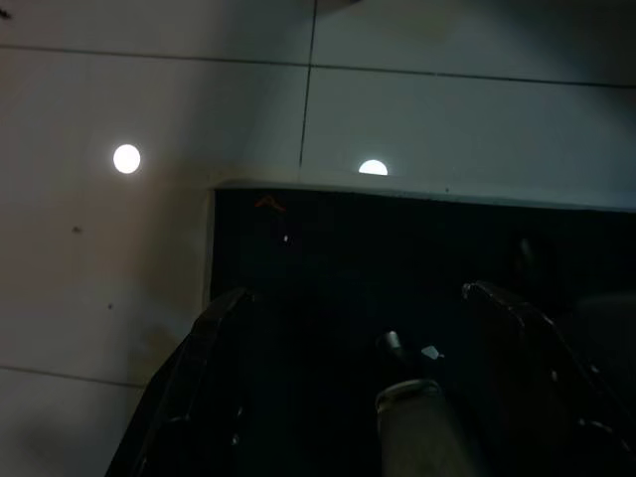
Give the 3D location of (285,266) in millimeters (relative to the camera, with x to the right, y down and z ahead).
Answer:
(-57, 46, 653)

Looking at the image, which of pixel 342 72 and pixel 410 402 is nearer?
pixel 410 402

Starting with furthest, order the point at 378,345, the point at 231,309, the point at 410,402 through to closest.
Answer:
the point at 378,345 > the point at 410,402 > the point at 231,309

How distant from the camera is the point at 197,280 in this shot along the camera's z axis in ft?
2.186

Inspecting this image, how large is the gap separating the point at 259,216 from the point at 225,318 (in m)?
0.573

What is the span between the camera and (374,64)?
647 millimetres

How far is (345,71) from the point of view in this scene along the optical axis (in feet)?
2.136

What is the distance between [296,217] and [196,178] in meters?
0.177

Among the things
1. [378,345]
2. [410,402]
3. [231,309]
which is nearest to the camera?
[231,309]

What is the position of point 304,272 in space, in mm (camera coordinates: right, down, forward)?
(-27, 55, 649)

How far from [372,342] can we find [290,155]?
322mm

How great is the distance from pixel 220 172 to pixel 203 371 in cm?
61.3

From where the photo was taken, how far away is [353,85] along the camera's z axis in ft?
2.134

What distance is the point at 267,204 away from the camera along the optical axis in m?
0.647

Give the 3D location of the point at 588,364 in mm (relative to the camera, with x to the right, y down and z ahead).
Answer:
(50, 24, 76)

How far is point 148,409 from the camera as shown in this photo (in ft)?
0.229

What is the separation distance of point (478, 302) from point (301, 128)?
58.3 cm

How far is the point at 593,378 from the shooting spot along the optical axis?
7.2 cm

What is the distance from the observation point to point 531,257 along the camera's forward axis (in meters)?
0.611

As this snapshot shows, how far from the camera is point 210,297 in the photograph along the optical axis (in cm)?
66.2

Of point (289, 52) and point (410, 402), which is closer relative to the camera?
point (410, 402)

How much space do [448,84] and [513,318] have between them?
636mm

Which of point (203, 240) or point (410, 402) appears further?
point (203, 240)
